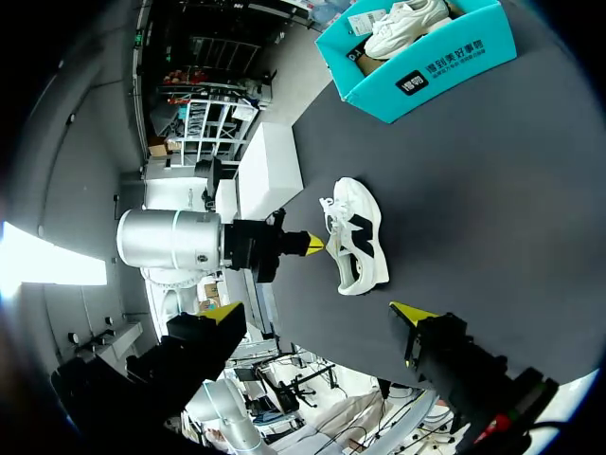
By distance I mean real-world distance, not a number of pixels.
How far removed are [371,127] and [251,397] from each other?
5569 millimetres

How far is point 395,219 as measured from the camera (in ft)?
1.413

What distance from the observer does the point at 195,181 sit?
4.114 m

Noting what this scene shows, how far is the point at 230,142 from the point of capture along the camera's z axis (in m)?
4.122

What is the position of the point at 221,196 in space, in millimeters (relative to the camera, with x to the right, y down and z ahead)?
(-844, -321, 1581)

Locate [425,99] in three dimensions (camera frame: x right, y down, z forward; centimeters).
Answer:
(23.2, -28.7, 30.7)

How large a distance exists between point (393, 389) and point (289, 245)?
3.583 feet

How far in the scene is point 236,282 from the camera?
186.5cm

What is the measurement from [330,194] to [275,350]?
2201 millimetres

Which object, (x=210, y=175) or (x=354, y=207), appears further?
(x=210, y=175)

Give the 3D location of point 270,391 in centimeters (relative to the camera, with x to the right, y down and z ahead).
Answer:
(-49.5, 166.1, 156.8)

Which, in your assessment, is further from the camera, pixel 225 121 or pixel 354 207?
pixel 225 121

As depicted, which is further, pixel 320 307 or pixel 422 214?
pixel 320 307

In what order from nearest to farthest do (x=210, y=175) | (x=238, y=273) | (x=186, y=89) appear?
(x=238, y=273) → (x=186, y=89) → (x=210, y=175)

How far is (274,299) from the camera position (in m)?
1.054

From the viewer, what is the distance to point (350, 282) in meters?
0.474

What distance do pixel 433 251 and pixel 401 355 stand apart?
0.955 feet

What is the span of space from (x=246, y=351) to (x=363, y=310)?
201.6 cm

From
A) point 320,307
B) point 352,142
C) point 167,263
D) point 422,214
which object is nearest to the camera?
point 167,263

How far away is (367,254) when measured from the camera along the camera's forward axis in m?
0.430

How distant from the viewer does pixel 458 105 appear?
0.260 m

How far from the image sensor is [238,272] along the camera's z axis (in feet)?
5.743

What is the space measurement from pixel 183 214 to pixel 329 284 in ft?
1.638
